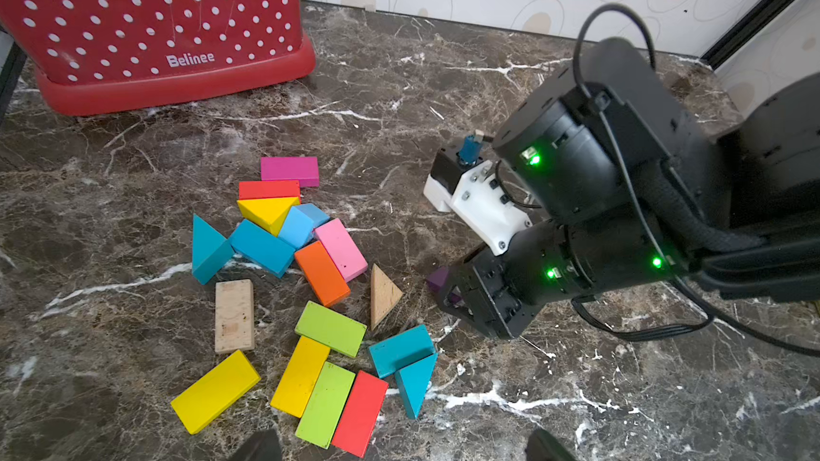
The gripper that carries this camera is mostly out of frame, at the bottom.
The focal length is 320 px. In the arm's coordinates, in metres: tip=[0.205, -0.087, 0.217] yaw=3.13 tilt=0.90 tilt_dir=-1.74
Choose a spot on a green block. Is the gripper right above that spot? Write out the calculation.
Green block: at (322, 414)
Going straight down, the gripper lands at: (353, 429)
Offset right in the picture: about -0.027 m
Offset up in the picture: about 0.011 m
Picture right, in the arm's axes = (cos(yaw), sin(yaw)) = (cos(3.13), sin(3.13)) = (-1.000, 0.012)
Picture up, in the arm's axes = (-sin(yaw), cos(yaw)) = (-0.012, -1.000)
Move = offset right * picture right + offset up * picture up = -0.027 * (-1.000, 0.012) + 0.011 * (-0.012, -1.000) = (0.027, -0.011) m
Target = tip + move = (0.205, -0.087) + (0.027, -0.011) = (0.232, -0.098) m
Distance to move = sqrt(0.027^2 + (-0.011)^2) = 0.029 m
Lined up (within 0.02 m)? 0.029 >= 0.02, so no
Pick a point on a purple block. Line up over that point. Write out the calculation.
Purple block: at (277, 167)
Going straight down, the gripper lands at: (353, 429)
Offset right in the picture: about -0.097 m
Offset up in the picture: about 0.242 m
Picture right, in the arm's axes = (cos(yaw), sin(yaw)) = (cos(3.13), sin(3.13)) = (-1.000, 0.012)
Picture up, in the arm's axes = (-sin(yaw), cos(yaw)) = (-0.012, -1.000)
Move = offset right * picture right + offset up * picture up = -0.097 * (-1.000, 0.012) + 0.242 * (-0.012, -1.000) = (0.094, -0.243) m
Target = tip + move = (0.205, -0.087) + (0.094, -0.243) = (0.299, -0.330) m
Distance to move = sqrt(0.094^2 + (-0.243)^2) = 0.261 m
Lined up to begin with (within 0.02 m)? 0.261 >= 0.02, so no
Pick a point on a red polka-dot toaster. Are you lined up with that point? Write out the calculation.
Red polka-dot toaster: at (128, 44)
Going straight down, the gripper lands at: (353, 429)
Offset right in the picture: about -0.232 m
Offset up in the picture: about 0.307 m
Picture right, in the arm's axes = (cos(yaw), sin(yaw)) = (cos(3.13), sin(3.13)) = (-1.000, 0.012)
Picture up, in the arm's axes = (-sin(yaw), cos(yaw)) = (-0.012, -1.000)
Move = offset right * picture right + offset up * picture up = -0.232 * (-1.000, 0.012) + 0.307 * (-0.012, -1.000) = (0.228, -0.310) m
Target = tip + move = (0.205, -0.087) + (0.228, -0.310) = (0.433, -0.397) m
Distance to move = sqrt(0.228^2 + (-0.310)^2) = 0.385 m
Lined up (within 0.02 m)? 0.385 >= 0.02, so no
